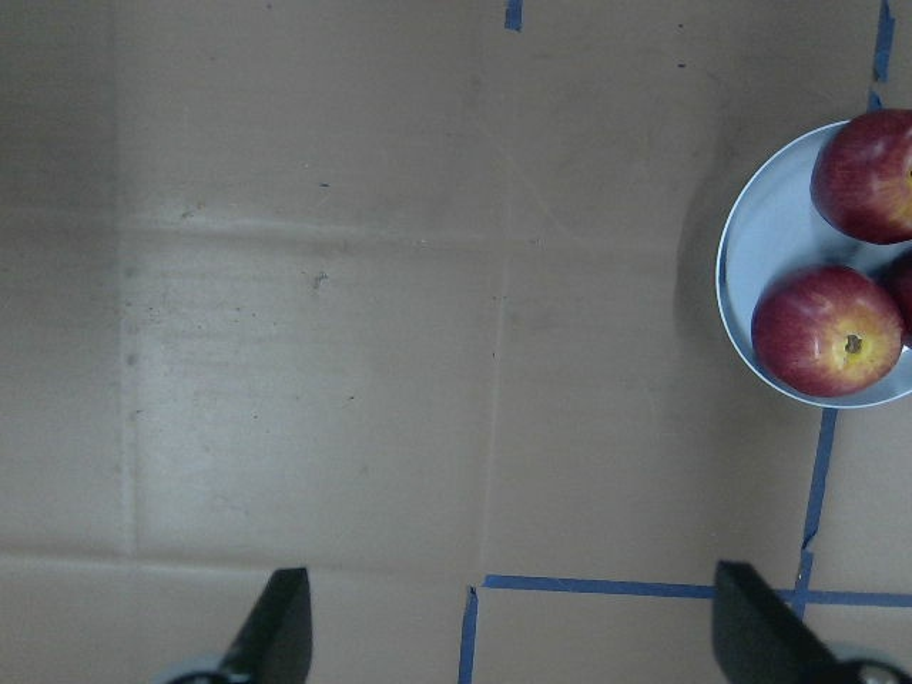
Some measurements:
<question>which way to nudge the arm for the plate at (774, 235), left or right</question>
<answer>Right</answer>
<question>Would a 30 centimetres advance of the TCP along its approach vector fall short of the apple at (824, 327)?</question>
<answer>No</answer>
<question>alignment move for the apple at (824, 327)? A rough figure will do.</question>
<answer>19 centimetres to the right and 4 centimetres up</answer>
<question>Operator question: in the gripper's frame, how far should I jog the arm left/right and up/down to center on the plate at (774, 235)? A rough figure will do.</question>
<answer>19 centimetres to the right and 10 centimetres up</answer>
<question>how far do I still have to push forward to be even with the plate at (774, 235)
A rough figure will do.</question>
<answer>28 centimetres</answer>
